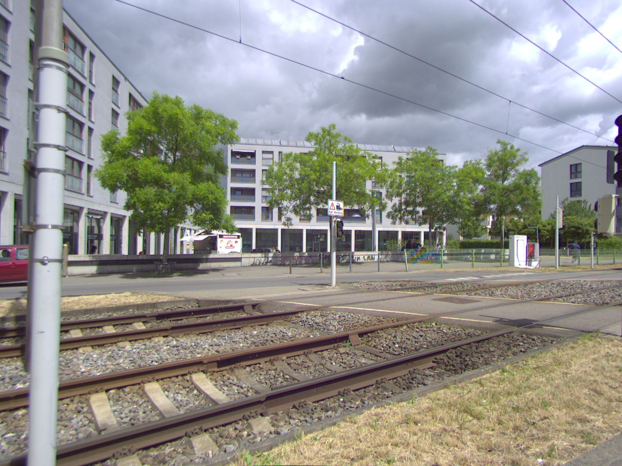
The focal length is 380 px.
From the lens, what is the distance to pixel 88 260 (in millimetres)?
19642

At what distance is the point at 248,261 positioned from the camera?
21726mm

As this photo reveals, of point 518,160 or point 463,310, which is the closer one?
point 463,310

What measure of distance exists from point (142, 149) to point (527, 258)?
74.6ft

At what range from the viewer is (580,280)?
14.2 meters

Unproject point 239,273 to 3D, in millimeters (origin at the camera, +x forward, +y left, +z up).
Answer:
(17111, 3245, -1737)

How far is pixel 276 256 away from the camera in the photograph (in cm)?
2265

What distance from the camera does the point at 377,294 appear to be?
10274 millimetres

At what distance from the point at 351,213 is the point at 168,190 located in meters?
46.5

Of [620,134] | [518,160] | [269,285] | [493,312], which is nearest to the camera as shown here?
[620,134]

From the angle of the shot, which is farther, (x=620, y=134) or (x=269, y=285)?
(x=269, y=285)

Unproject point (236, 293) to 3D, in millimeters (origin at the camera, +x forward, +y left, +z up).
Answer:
(10518, 2079, -1619)

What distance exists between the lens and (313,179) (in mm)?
21646

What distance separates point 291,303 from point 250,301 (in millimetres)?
1122

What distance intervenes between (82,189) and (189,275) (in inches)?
678

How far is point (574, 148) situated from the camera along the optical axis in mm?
60666

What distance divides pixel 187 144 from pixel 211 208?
9.37ft

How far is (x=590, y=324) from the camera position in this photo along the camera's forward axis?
6.77 m

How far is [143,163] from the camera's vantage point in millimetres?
14826

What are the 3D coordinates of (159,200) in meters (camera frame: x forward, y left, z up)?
(15.58, 6.28, 1.30)

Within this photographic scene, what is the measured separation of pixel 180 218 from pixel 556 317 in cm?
1341

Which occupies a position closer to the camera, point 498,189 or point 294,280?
point 294,280

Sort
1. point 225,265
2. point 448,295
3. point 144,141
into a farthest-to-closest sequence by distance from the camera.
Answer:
point 225,265 → point 144,141 → point 448,295
